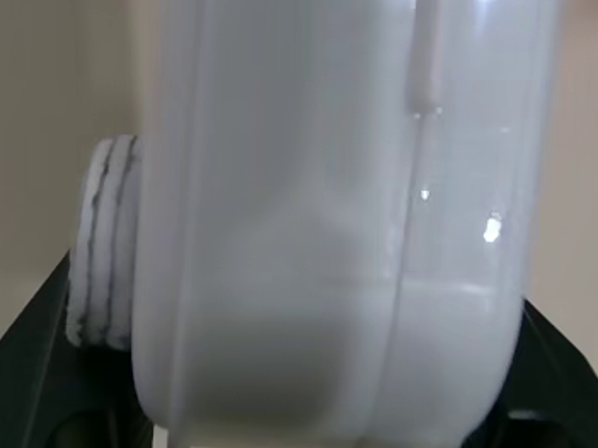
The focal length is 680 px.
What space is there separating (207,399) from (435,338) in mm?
21

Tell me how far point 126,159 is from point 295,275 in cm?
2.2

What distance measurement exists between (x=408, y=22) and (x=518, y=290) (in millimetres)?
26

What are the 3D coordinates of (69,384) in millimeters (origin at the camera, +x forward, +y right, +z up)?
(62, -22, -15)

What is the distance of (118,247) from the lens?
0.214 ft

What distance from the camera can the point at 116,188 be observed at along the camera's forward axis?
6.6 centimetres

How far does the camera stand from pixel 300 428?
0.063 m

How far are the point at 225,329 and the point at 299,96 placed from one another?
2.1cm

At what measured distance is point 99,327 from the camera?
65 mm

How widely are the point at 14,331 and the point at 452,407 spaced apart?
0.043 meters

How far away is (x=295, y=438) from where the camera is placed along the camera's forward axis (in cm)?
6.4

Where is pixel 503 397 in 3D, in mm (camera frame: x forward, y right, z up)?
(65, 18, -16)

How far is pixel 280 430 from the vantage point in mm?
63

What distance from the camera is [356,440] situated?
6.4cm

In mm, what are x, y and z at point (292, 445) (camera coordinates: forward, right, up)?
(65, -1, -20)

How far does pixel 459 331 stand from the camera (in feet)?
0.200

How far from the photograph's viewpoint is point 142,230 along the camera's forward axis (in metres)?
0.061

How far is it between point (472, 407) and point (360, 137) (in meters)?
0.026
